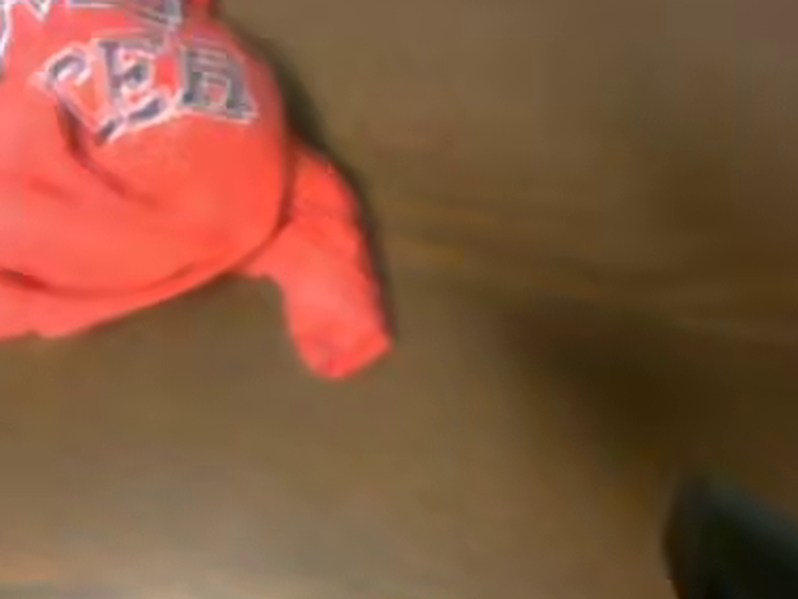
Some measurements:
Q1. I want to know how far the cloth at [28, 206] is from the camera. No need to be exact.
A1. It's about 339 mm away.

Q2. Where's the cloth at [28, 206] relative to the claw, left or right?
A2. Left, I think.

